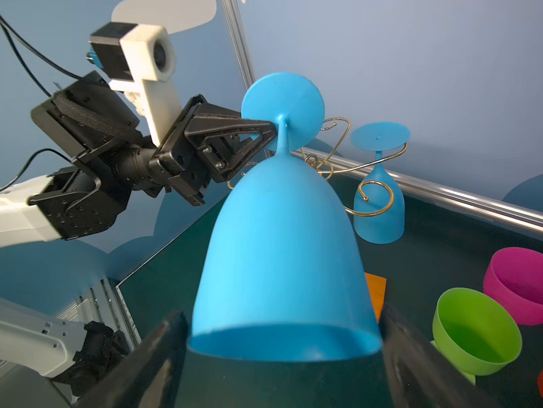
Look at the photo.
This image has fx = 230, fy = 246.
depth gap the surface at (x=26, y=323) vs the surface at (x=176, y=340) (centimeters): 28.4
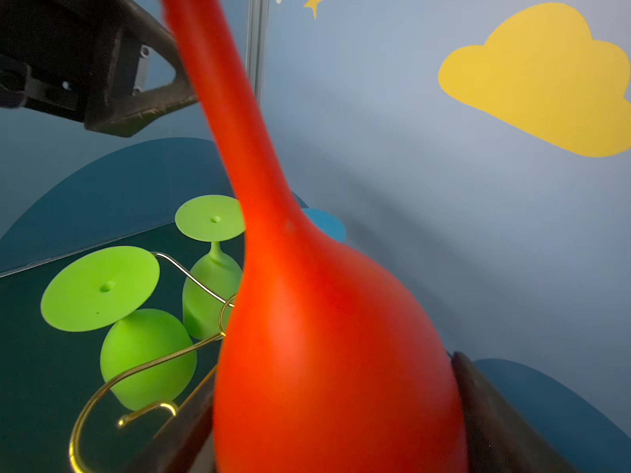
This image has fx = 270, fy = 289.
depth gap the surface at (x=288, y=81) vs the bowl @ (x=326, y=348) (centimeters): 58.2
